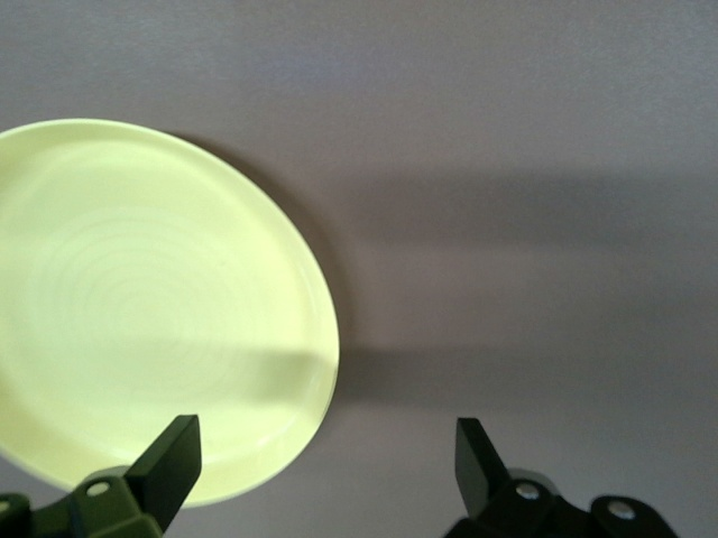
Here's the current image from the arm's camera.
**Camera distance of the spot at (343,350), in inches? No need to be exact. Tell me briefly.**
8 inches from the camera.

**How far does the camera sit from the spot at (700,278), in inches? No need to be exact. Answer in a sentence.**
The camera is 8 inches from the spot at (700,278).

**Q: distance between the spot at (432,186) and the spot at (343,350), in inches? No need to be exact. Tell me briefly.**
~3 inches

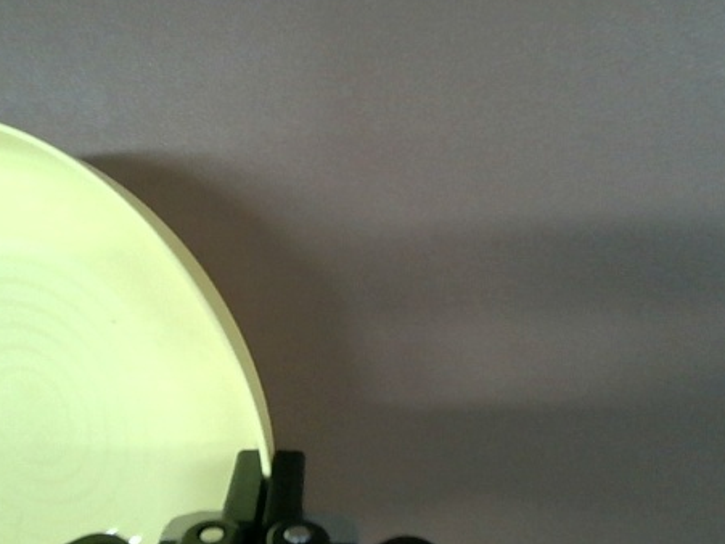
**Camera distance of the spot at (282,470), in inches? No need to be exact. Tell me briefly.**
6 inches from the camera.

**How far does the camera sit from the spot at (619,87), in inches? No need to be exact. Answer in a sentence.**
The camera is 8 inches from the spot at (619,87).

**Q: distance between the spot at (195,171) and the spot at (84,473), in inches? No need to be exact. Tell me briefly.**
~4 inches

